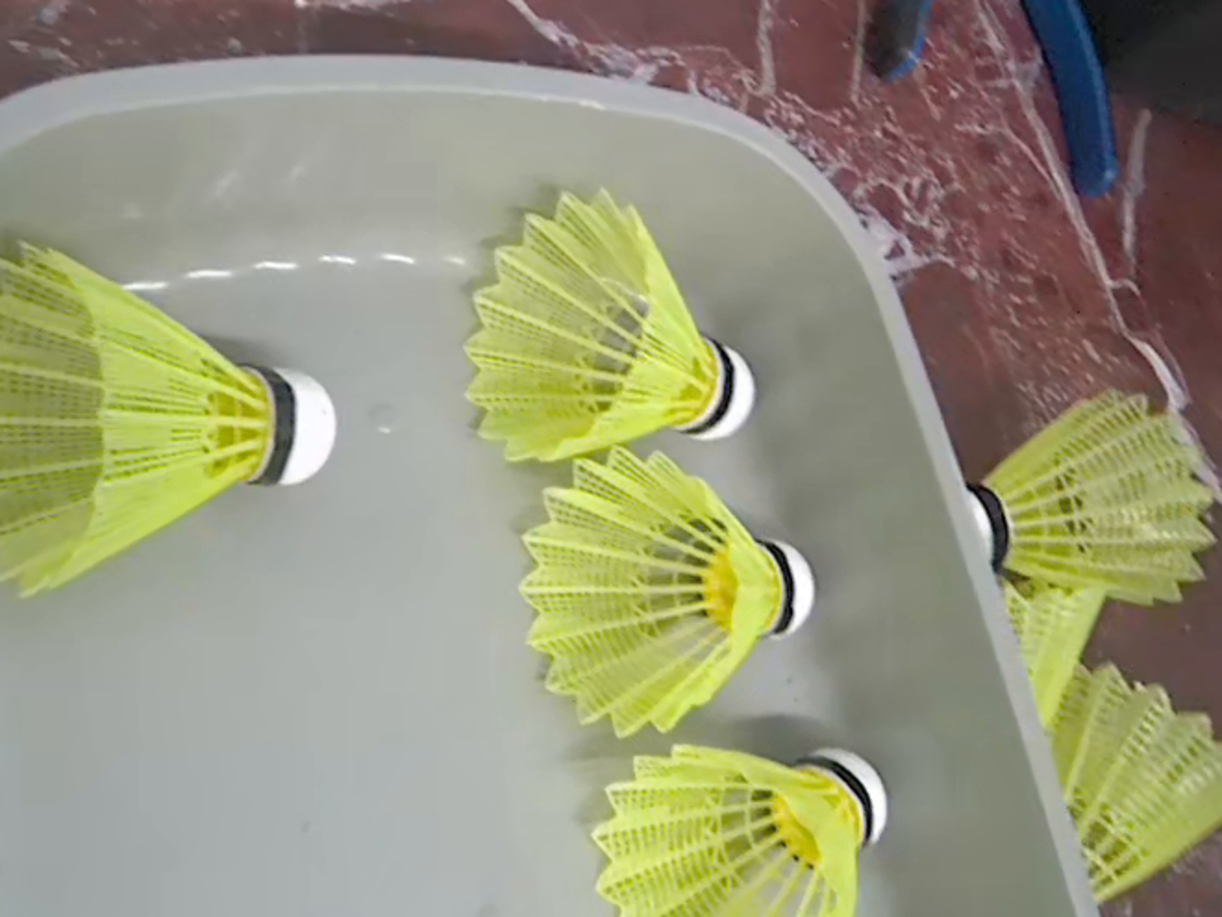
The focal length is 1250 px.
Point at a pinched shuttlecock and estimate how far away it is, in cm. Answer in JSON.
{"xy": [123, 423], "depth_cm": 23.5}
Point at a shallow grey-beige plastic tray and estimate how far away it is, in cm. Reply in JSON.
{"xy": [234, 778], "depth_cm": 27.9}
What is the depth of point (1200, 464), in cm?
47.3
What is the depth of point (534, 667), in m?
0.32
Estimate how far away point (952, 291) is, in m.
0.44
